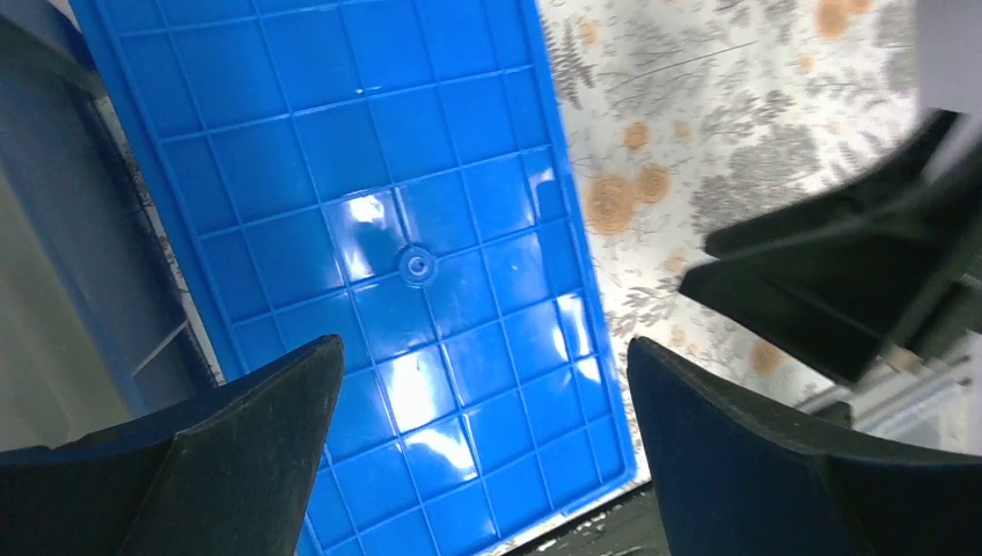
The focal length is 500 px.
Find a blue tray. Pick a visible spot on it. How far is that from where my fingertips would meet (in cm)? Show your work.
Where the fingertips would meet: at (486, 346), depth ≈ 14.9 cm
Blue tray: at (342, 124), depth ≈ 21.9 cm
Ahead = object depth - fingertip depth = 21.9 - 14.9 = 7.0 cm
Right of the fingertips ≈ -6.5 cm
Down from the fingertips ≈ -8.9 cm
Distance = sqrt(ahead^2 + right^2 + down^2) = sqrt(7.0^2 + (-6.5)^2 + (-8.9)^2) = 13.1 cm
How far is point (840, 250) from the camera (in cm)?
19.3
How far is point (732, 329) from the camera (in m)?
0.44
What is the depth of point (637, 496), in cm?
41.9
